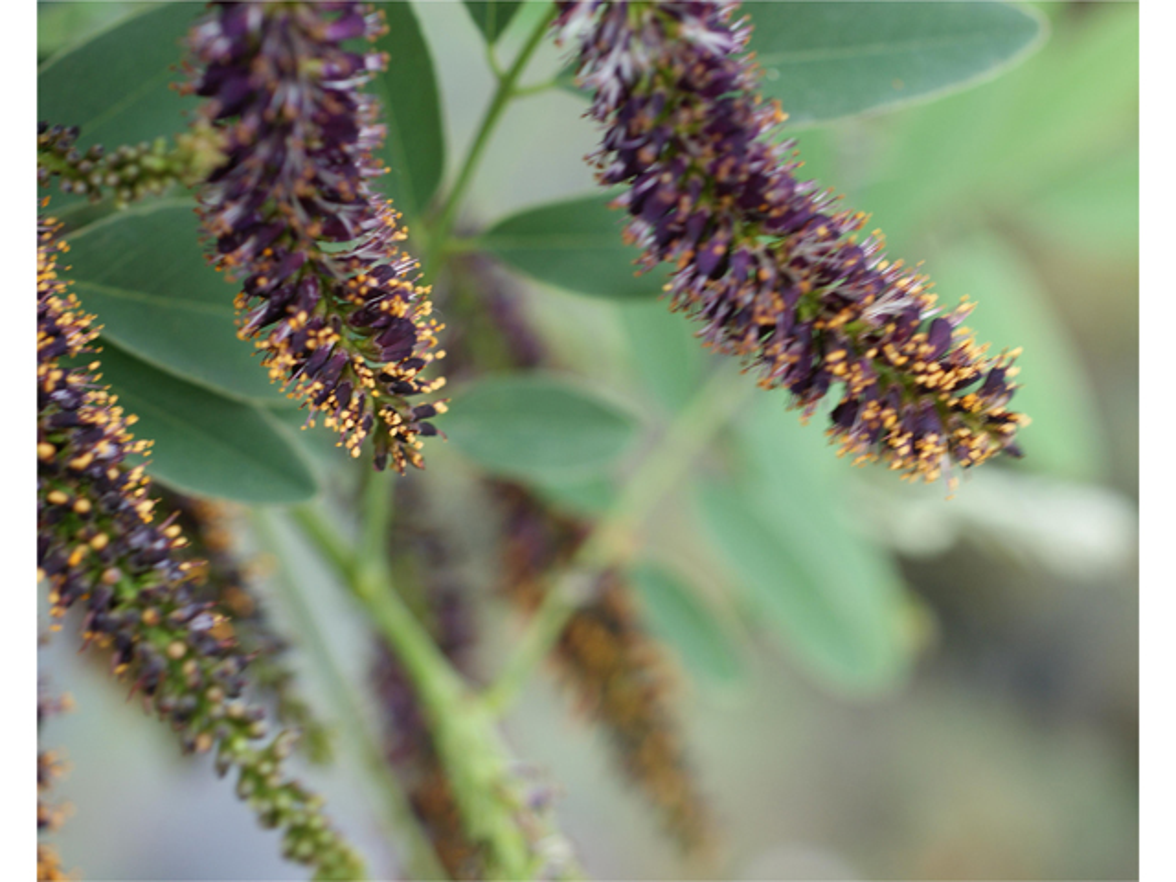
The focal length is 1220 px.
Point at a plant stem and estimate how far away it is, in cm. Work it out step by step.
Location: (620, 526)
Edges: (487, 706), (730, 372)
Size in the image = √((730 - 487)² + (706 - 372)²) = 413 px
Actual size ≈ 4.7 cm
Depth = focal length · actual size / size in the image = 1220 · 4.7 / 413 = 13.9 cm
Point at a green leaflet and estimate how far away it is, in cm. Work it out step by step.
Location: (1039, 359)
Edges: (971, 236), (1090, 478)
Size in the image = √((1090 - 971)² + (478 - 236)²) = 270 px
Actual size ≈ 3.6 cm
Depth = focal length · actual size / size in the image = 1220 · 3.6 / 270 = 16.3 cm
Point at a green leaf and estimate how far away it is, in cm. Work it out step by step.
Location: (809, 554)
Edges: (739, 421), (879, 689)
Size in the image = √((879 - 739)² + (689 - 421)²) = 302 px
Actual size ≈ 3.6 cm
Depth = focal length · actual size / size in the image = 1220 · 3.6 / 302 = 14.5 cm
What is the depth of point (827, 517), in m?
0.14
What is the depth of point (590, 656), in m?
0.13
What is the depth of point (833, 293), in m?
0.07
